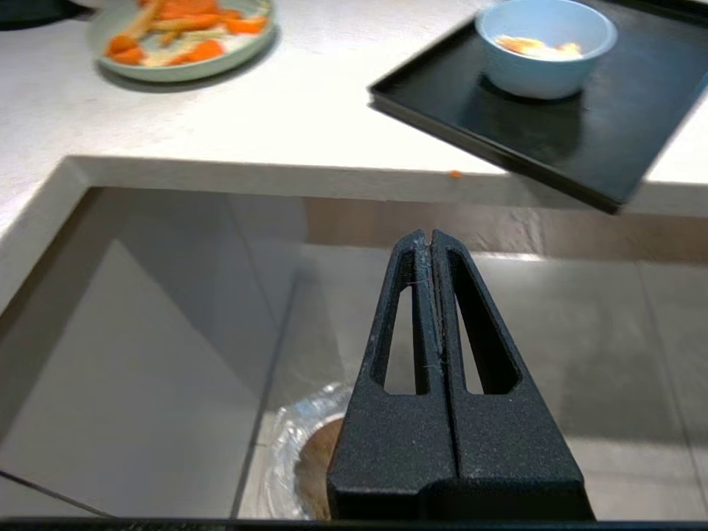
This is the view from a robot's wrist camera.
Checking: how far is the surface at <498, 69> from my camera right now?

Depth: 42.3 cm.

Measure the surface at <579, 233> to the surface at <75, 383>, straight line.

Roughly 133.5 cm.

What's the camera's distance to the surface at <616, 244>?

Depth: 135.9 cm.

